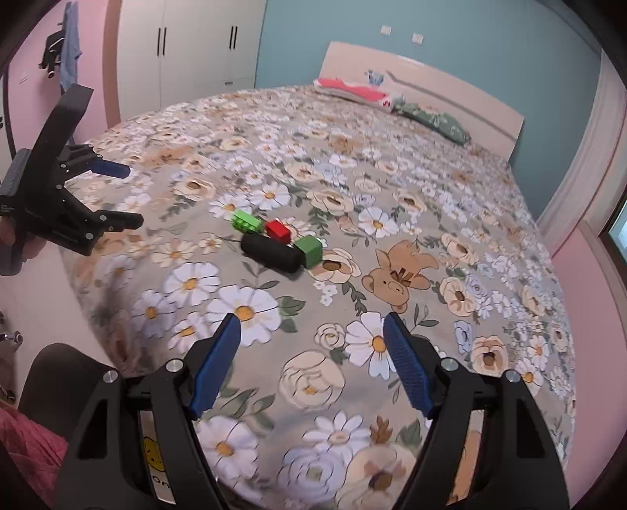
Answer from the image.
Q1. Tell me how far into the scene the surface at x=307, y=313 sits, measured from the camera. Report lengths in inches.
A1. About 10.7 in.

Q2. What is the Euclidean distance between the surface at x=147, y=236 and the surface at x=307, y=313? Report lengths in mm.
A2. It's about 272 mm.

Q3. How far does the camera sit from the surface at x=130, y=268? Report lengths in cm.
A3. That's 26.5 cm.

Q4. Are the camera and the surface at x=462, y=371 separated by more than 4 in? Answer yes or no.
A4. no

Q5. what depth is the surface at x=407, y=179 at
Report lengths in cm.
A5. The surface at x=407, y=179 sits about 60.7 cm away.

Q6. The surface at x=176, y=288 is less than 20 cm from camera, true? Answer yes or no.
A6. no

